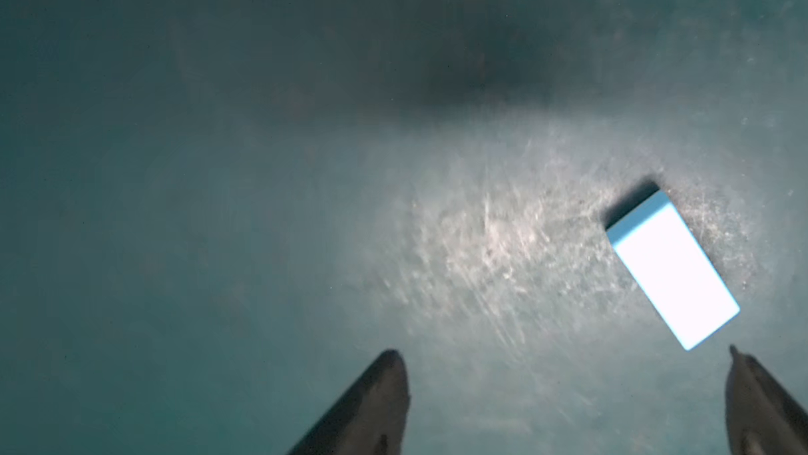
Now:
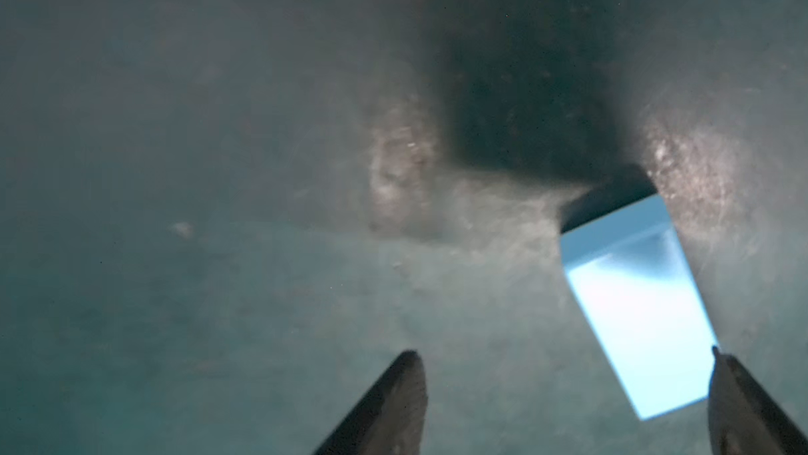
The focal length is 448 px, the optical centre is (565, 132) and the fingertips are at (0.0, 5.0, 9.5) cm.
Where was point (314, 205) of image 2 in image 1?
[447, 249]
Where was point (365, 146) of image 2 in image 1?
[479, 199]
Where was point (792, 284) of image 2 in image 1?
[765, 235]
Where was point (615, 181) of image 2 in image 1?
[632, 188]
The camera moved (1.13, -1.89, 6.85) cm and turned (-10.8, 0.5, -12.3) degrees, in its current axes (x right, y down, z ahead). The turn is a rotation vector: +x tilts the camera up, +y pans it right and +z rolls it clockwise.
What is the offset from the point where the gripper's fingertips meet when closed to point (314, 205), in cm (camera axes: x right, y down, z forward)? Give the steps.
Match in image 1: (447, 249)
Lens distortion: small
Corrected for the turn = (447, 249) rotated by (10.8, -0.5, 12.3) degrees = (433, 136)
Shift in x = 433 - 314 = 119 px
Pixels from centre = 433 - 565 = -132 px
Depth = (focal length × move right - pixels from centre × move ahead) / shift = (448 × 1.13 - (-132) × 6.85) / 119 = (506.24 - (-904.2)) / 119 = 1410.44 / 119 = 11.9 cm
Right of the camera = (x - centre x) × depth / focal length = (314 - 565) × 11.9 / 448 = -6.7 cm
Down from the camera = (y - centre y) × depth / focal length = (205 - 132) × 11.9 / 448 = 1.9 cm
From the fingertips = (right, down, depth) - fingertips = (-6.7, 1.9, 11.9) - (0.0, 5.0, 9.5) = (-6.7, -3.1, 2.4) cm
Would closing now pinch that exact spot? no
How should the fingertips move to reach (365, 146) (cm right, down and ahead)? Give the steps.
Match in image 1: (479, 199)
Lens distortion: small
Corrected for the turn = (479, 199) rotated by (10.8, -0.5, 12.3) degrees = (472, 95)
Shift in x = 472 - 365 = 107 px
Pixels from centre = 472 - 565 = -93 px
Depth = (focal length × move right - pixels from centre × move ahead) / shift = (448 × 1.13 - (-93) × 6.85) / 107 = (506.24 - (-637.05)) / 107 = 1143.29 / 107 = 10.7 cm
Right of the camera = (x - centre x) × depth / focal length = (365 - 565) × 10.7 / 448 = -4.8 cm
Down from the camera = (y - centre y) × depth / focal length = (146 - 132) × 10.7 / 448 = 0.3 cm
From the fingertips = (right, down, depth) - fingertips = (-4.8, 0.3, 10.7) - (0.0, 5.0, 9.5) = (-4.8, -4.7, 1.2) cm
Would closing now pinch that exact spot? no
